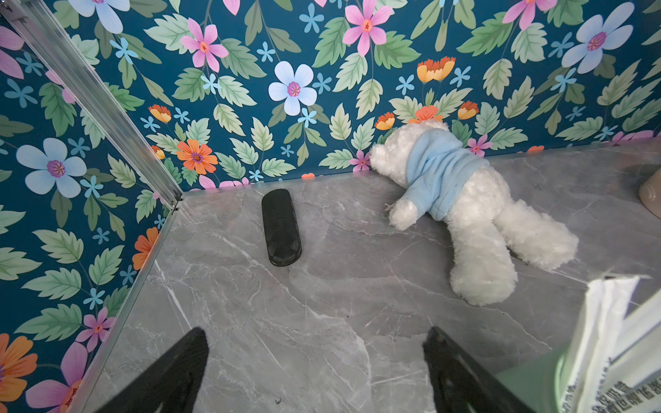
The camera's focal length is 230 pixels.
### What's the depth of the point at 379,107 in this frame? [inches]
17.1in.

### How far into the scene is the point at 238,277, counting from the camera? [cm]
39.8cm.

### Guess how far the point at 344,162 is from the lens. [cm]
51.5cm.

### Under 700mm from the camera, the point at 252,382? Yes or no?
Yes.

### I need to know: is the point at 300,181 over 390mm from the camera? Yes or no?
Yes.

